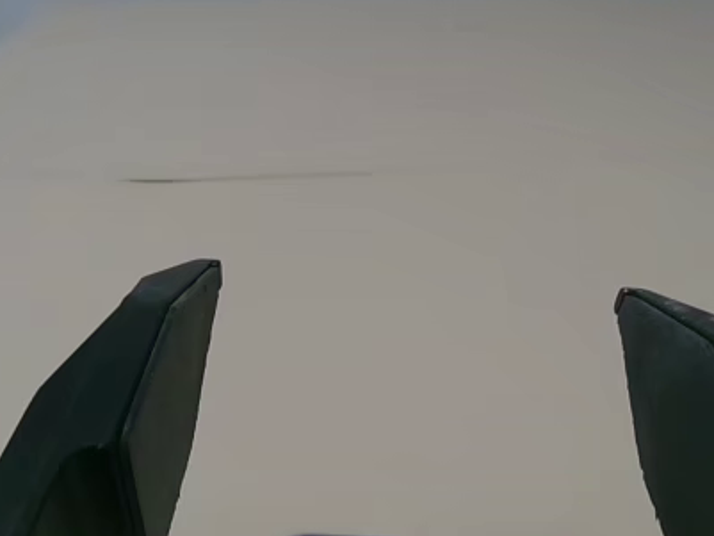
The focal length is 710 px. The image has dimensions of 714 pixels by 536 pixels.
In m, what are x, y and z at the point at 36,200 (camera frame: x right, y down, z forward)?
(-0.199, -0.042, 0.439)

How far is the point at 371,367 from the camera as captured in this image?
0.28m

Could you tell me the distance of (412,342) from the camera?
29.6 cm

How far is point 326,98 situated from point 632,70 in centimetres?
26.4

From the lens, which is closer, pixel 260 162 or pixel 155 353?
pixel 155 353

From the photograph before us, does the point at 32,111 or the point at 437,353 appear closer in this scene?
the point at 437,353

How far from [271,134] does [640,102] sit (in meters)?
0.28

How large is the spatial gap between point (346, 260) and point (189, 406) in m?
0.25

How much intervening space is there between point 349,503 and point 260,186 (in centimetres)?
25.9

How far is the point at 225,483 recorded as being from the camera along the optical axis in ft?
0.77

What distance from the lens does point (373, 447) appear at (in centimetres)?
24.6

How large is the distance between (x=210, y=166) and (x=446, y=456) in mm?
284

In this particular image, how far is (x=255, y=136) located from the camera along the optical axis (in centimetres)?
50.1

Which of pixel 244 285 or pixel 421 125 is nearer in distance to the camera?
pixel 244 285

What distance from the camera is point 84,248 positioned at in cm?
38.3

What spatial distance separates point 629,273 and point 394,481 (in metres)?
0.17

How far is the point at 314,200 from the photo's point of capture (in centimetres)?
42.2

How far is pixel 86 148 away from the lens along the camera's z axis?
0.49 metres

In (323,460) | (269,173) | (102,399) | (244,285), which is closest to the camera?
(102,399)

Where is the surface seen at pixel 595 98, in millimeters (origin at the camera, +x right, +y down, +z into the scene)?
(186, -132, 542)

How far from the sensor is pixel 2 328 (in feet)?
1.06

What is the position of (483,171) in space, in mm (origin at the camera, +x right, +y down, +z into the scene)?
(80, -61, 443)

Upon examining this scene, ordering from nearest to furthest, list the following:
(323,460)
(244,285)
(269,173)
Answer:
1. (323,460)
2. (244,285)
3. (269,173)
